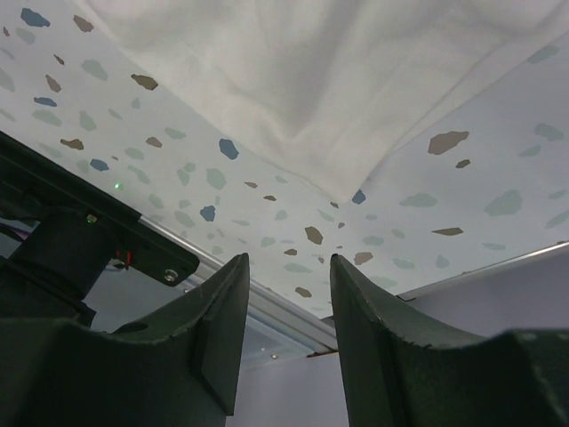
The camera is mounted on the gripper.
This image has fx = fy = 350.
The spot at pixel <424, 269> is farther from the camera than the spot at pixel <383, 122> by 3.3 inches.
The spot at pixel <101, 326> is farther from the camera than the spot at pixel <498, 201> by 14.0 inches.
Relative to the camera, the spot at pixel <92, 263> sits at a depth of 11.3 inches.
The distance from the camera to the spot at pixel <94, 249> comes out to 11.3 inches.
